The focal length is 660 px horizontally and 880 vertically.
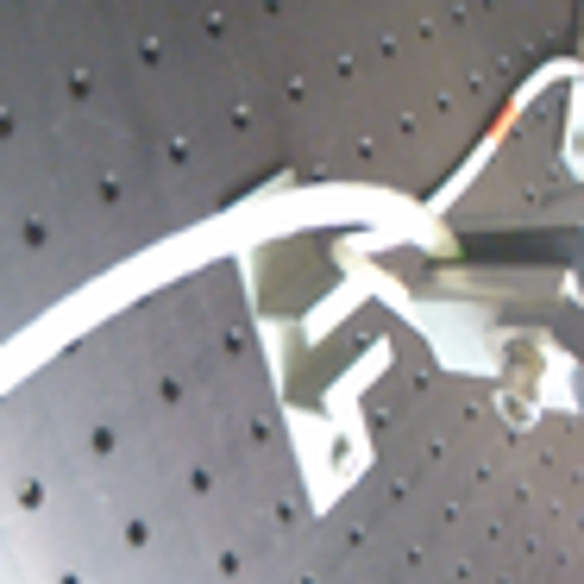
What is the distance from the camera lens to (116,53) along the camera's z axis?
7.43 inches

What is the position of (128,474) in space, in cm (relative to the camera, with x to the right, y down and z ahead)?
(-4.9, 4.1, 19.1)

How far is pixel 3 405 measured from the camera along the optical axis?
0.554 ft

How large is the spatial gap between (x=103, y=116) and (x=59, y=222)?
27 mm

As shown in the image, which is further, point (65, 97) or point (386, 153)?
point (386, 153)

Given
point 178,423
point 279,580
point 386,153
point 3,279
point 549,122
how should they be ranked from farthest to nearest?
point 549,122 > point 386,153 > point 279,580 > point 178,423 > point 3,279

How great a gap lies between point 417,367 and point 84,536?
0.14 metres

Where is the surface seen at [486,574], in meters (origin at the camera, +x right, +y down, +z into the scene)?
(0.092, 0.100, 0.292)

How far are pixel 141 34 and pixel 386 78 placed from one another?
0.338 ft

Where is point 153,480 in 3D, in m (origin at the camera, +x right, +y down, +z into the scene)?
(-0.042, 0.043, 0.195)

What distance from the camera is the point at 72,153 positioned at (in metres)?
0.18

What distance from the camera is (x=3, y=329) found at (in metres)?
0.17

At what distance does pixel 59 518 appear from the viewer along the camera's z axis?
0.18 m

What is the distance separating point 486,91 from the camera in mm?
293

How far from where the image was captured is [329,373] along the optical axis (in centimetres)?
21.3

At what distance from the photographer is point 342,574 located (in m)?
0.24

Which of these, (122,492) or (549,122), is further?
(549,122)

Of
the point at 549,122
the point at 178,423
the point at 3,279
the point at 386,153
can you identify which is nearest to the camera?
the point at 3,279

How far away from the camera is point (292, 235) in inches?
8.75

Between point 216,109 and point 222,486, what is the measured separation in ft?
0.30

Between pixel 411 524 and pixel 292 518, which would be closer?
pixel 292 518

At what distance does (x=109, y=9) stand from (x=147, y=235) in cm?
5.3

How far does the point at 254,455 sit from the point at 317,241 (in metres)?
0.06
